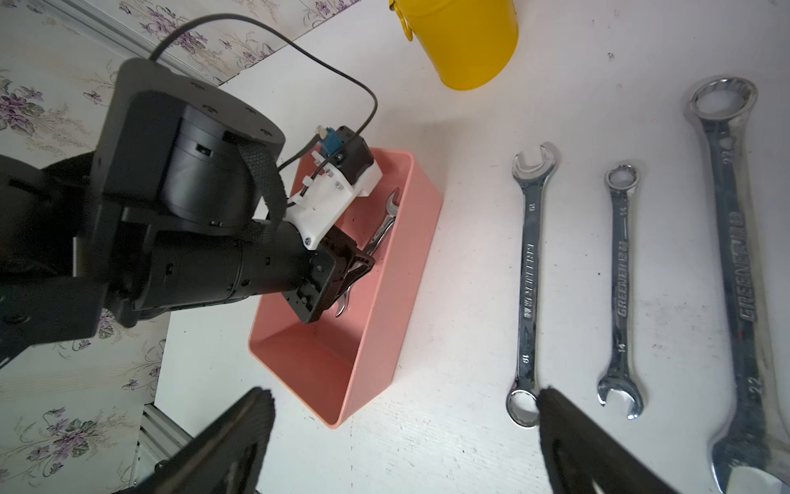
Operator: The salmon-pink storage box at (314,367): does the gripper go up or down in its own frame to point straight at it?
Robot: down
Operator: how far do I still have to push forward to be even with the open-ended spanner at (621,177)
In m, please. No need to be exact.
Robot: 0.16 meters
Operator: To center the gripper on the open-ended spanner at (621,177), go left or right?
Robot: right
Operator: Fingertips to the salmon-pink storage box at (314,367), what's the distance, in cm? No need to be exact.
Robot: 25 centimeters
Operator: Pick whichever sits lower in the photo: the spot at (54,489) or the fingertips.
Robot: the spot at (54,489)
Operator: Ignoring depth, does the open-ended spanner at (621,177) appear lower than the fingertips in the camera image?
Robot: no
